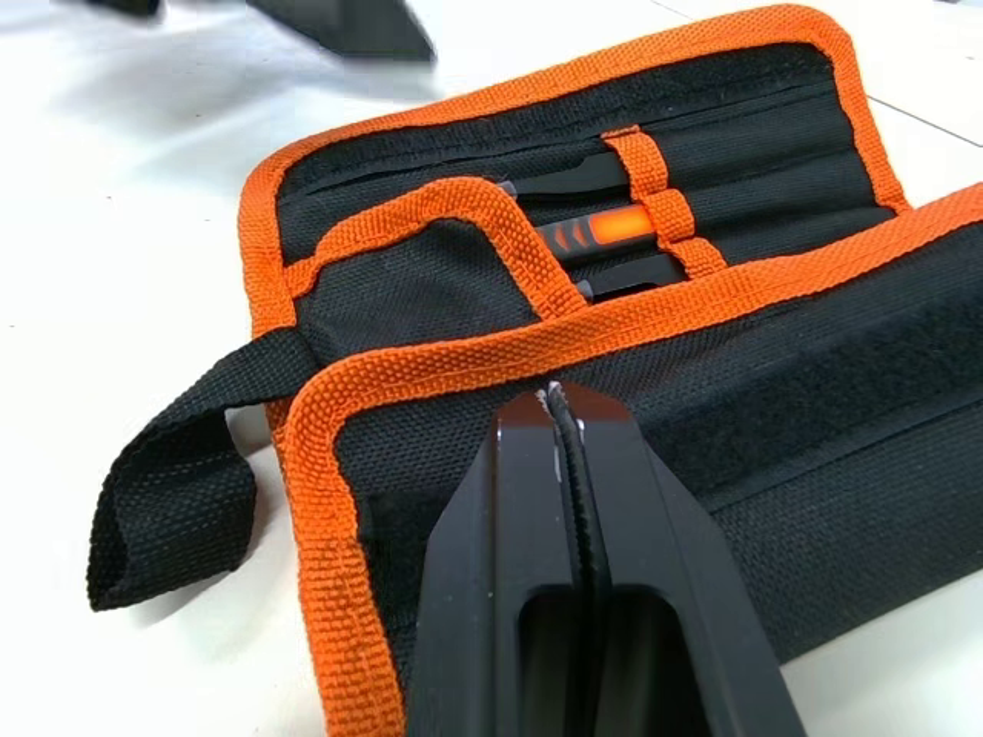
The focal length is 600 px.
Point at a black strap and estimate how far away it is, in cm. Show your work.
Location: (172, 525)
Opposite edges: (141, 599), (242, 347)
Apparent size = sqrt((242 - 141)**2 + (599 - 347)**2) = 271 px
Actual size ~ 4.9 cm
Distance from the camera = focal length * actual size / apparent size = 600 * 4.9 / 271 = 10.8 cm
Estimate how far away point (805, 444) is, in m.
0.108
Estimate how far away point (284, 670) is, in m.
0.091
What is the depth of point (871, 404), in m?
0.112
